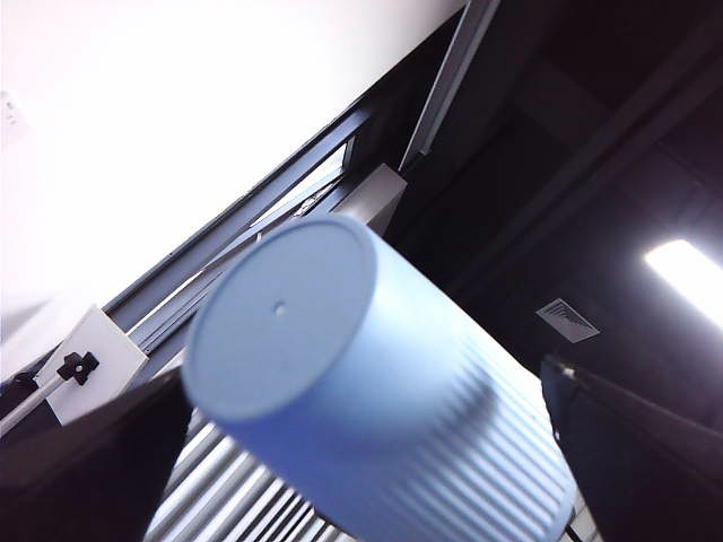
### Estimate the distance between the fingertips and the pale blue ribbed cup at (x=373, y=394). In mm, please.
36

